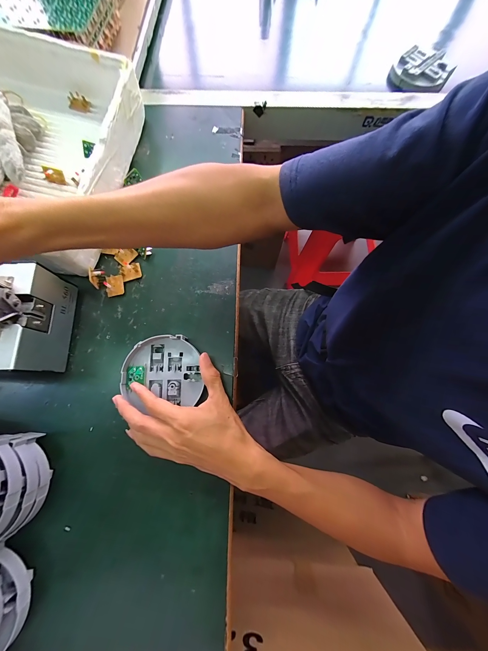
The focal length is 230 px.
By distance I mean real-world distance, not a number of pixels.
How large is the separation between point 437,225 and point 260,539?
724 mm

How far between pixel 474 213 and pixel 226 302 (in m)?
0.265

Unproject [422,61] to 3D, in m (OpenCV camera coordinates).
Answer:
(0.338, -0.499, 0.434)

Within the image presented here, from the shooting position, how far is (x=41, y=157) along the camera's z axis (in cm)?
35.8

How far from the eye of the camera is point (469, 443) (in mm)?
210

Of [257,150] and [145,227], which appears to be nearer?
[145,227]

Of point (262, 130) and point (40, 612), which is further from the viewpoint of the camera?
point (262, 130)

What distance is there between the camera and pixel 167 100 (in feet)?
1.420

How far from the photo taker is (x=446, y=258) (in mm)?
195

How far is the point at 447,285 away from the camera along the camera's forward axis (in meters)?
0.199

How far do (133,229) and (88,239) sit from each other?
0.037 metres

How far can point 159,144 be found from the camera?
40.4cm

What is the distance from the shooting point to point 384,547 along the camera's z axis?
262mm

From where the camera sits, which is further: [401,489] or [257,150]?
[401,489]

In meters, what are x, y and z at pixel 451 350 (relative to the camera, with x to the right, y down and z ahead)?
(0.188, 0.023, 0.207)

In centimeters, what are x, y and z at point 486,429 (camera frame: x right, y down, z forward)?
(20.4, 8.7, 19.2)

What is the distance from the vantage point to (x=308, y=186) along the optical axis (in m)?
0.214

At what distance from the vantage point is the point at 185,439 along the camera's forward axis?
0.248m

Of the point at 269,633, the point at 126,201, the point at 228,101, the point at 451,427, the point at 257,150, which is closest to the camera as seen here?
the point at 126,201

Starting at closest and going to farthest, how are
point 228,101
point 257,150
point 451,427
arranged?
point 451,427, point 228,101, point 257,150

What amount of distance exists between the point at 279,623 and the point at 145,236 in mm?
558

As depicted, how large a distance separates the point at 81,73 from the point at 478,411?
667mm

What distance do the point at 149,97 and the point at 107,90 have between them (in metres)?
0.100
